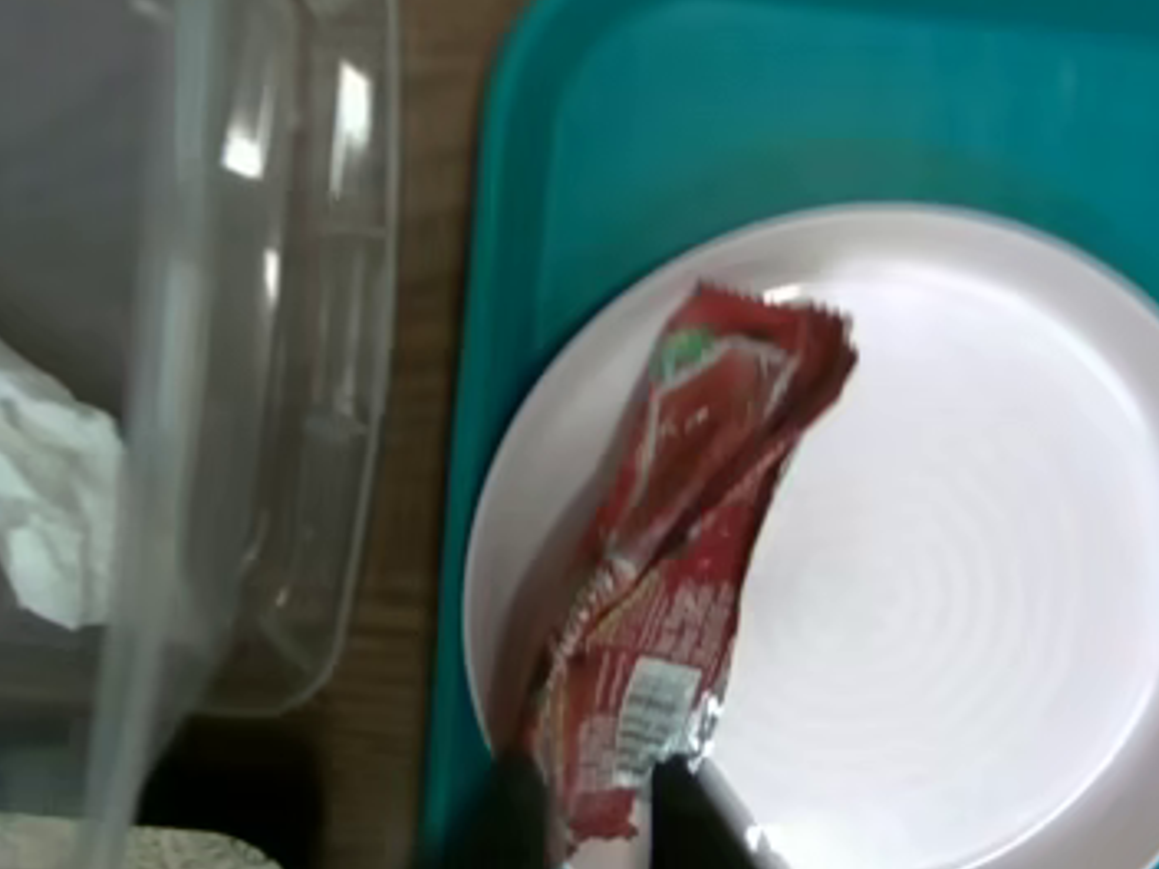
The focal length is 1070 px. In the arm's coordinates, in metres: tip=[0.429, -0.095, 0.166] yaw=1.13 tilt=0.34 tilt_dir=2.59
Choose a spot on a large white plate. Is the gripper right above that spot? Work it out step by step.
Large white plate: pixel (1002, 646)
Going straight down, the gripper lands at: (571, 493)
Offset right in the image ≈ 0.108 m
Offset up in the image ≈ -0.042 m
Image right, in the arm's axes = (cos(yaw), sin(yaw)) = (cos(1.13), sin(1.13)) = (0.427, 0.904)
Image up, in the arm's axes = (-sin(yaw), cos(yaw)) = (-0.904, 0.427)
Move = offset right * image right + offset up * image up = 0.108 * (0.427, 0.904) + (-0.042) * (-0.904, 0.427) = (0.084, 0.080) m
Goal = tip + move = (0.429, -0.095) + (0.084, 0.080) = (0.513, -0.015) m
Length of the move = sqrt(0.084^2 + 0.080^2) = 0.116 m
Lined up (within 0.02 m)? 0.116 >= 0.02, so no
